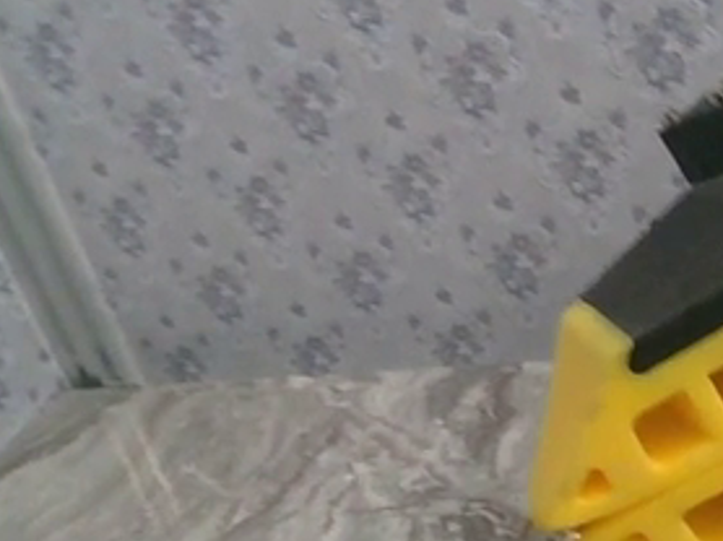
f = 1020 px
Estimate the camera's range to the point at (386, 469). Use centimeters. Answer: Estimated at 56.5 cm.
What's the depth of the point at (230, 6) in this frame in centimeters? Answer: 64.3 cm, roughly.
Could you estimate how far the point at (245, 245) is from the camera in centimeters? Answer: Looks like 73.0 cm.
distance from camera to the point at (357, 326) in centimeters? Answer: Its depth is about 72.2 cm.
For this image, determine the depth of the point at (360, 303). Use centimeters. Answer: I'd say 71.4 cm.
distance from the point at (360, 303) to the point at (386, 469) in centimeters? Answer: approx 17.3 cm
